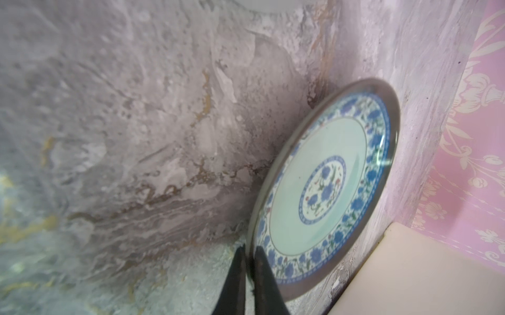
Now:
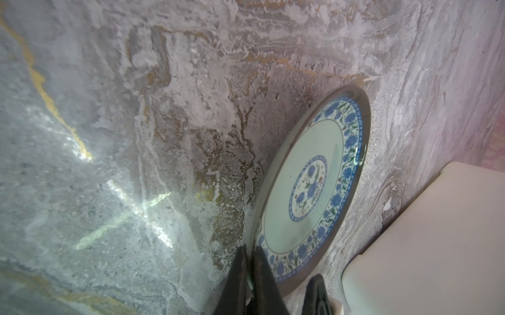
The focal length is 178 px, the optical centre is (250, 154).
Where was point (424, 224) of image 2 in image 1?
[369, 299]
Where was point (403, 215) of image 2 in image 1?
[351, 286]
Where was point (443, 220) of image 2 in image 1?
[385, 296]
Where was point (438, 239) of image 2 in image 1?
out of view
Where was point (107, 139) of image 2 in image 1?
out of view
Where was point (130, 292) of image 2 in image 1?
out of view
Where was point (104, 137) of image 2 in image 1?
out of view
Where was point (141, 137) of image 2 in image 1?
out of view
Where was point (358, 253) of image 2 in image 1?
out of view
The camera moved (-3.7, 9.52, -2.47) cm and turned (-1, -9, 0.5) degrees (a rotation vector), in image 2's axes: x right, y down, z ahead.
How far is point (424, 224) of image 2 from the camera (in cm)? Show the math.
Match in image 1: (369, 299)
Lens distortion: small, but non-square pixels can throw off triangulation
Depth by eye ≈ 24.8 cm
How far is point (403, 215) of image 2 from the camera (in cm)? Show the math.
Match in image 1: (351, 286)
Lens distortion: small, but non-square pixels can throw off triangulation
Depth by eye ≈ 26.9 cm
